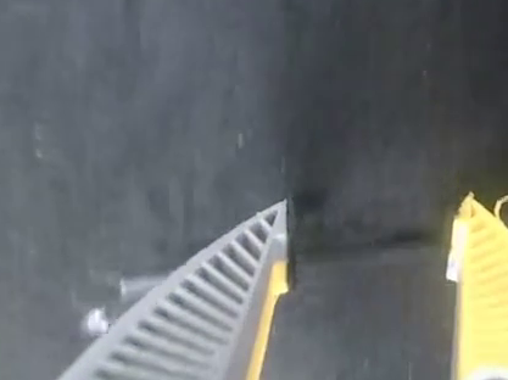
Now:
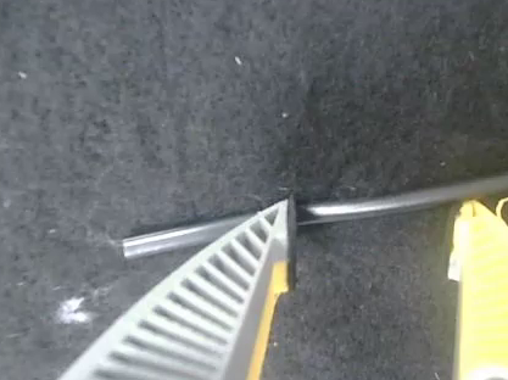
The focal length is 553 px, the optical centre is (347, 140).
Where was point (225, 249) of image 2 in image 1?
on the gripper
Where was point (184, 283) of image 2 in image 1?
on the gripper
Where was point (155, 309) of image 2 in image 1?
on the gripper
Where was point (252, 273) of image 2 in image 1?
on the gripper
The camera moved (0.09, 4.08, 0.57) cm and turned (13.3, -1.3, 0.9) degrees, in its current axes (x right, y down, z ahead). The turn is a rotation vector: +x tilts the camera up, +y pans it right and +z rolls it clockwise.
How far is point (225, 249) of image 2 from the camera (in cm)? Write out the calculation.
In image 1: it moves with the camera, so can't triangulate
Depth by eye: about 10.5 cm
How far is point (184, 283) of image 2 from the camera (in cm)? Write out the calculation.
In image 1: it moves with the camera, so can't triangulate
Depth by eye: about 9.7 cm
